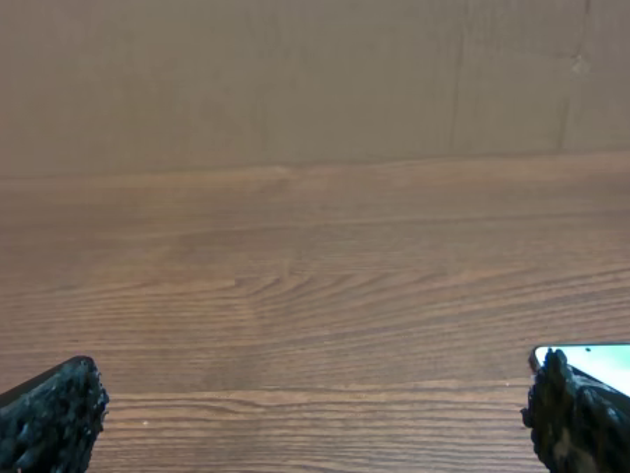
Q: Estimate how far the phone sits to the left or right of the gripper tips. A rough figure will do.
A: 191 mm right, approximately.
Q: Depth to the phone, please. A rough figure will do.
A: About 289 mm from the camera.
